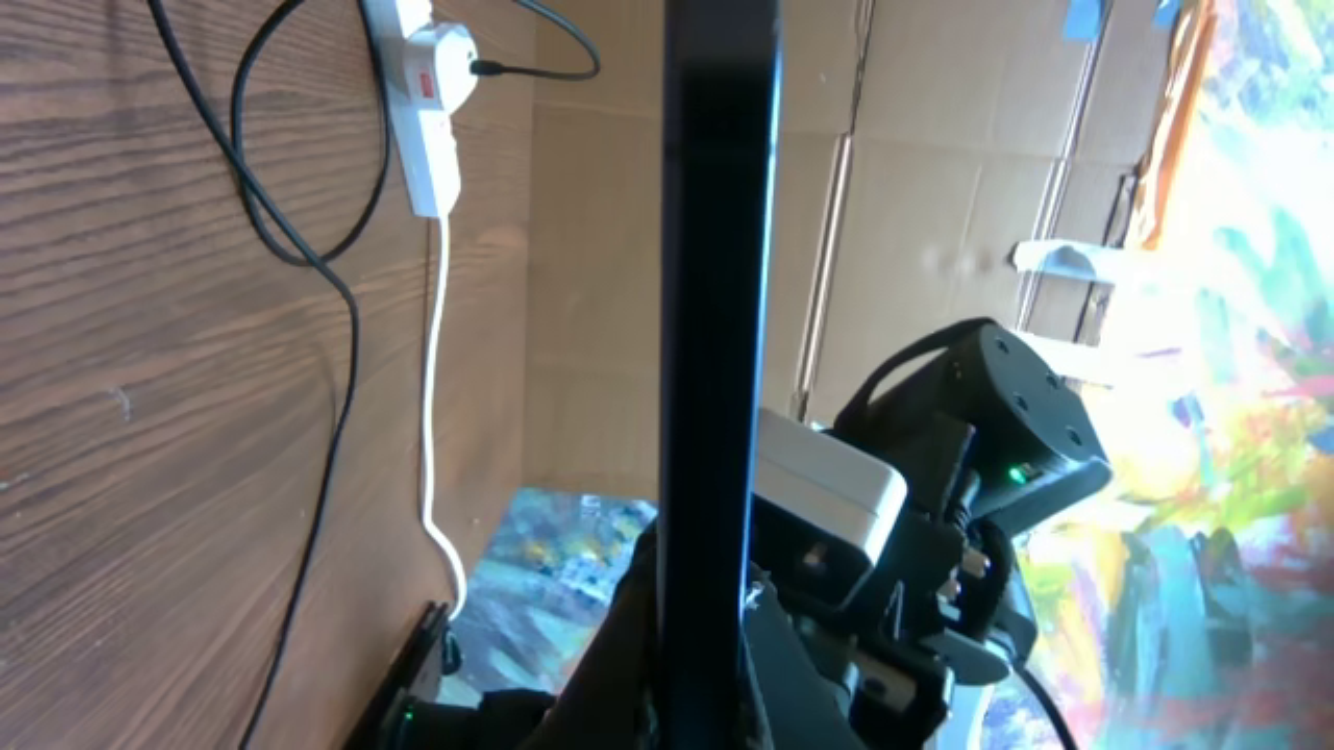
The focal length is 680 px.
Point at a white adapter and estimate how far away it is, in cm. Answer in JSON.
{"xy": [428, 51], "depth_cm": 46.3}
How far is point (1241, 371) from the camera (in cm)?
102.0
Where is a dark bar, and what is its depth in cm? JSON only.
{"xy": [720, 105], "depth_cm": 5.2}
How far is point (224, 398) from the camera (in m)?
0.352
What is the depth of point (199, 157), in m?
0.315
